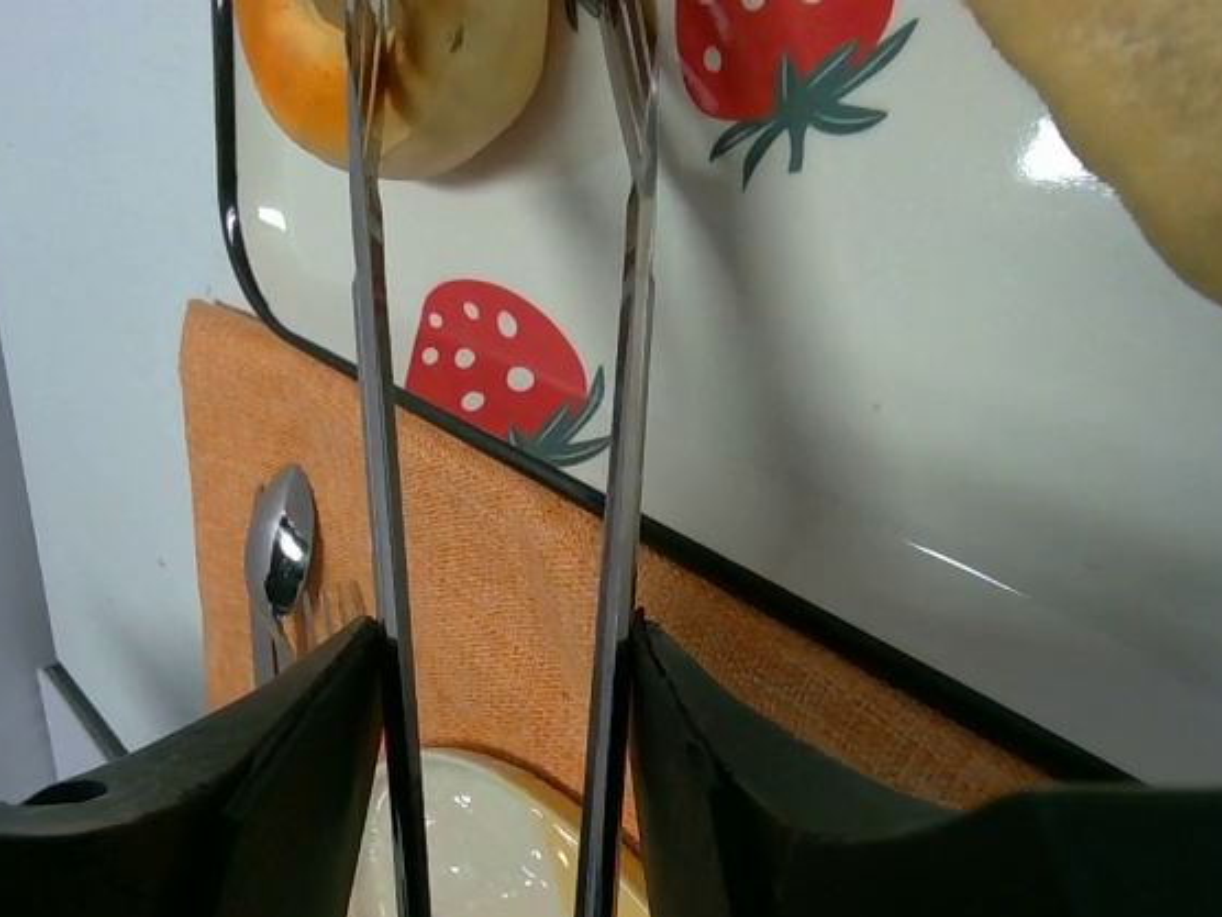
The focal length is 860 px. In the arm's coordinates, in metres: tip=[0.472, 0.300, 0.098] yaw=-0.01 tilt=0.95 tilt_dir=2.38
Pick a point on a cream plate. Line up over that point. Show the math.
Cream plate: at (946, 407)
Where the gripper would land: (709, 561)
Error right in the image ≈ 0.043 m
Error up in the image ≈ 0.037 m
Image right, in the arm's axes = (cos(yaw), sin(yaw)) = (cos(-0.01), sin(-0.01)) = (1.000, -0.010)
Image up, in the arm's axes = (-sin(yaw), cos(yaw)) = (0.010, 1.000)
Move = error right * image right + error up * image up = 0.043 * (1.000, -0.010) + 0.037 * (0.010, 1.000) = (0.043, 0.037) m
Goal = tip + move = (0.472, 0.300) + (0.043, 0.037) = (0.515, 0.337) m
Distance to move = sqrt(0.043^2 + 0.037^2) = 0.057 m
Already lined up (within 0.02 m)? 0.057 >= 0.02, so no
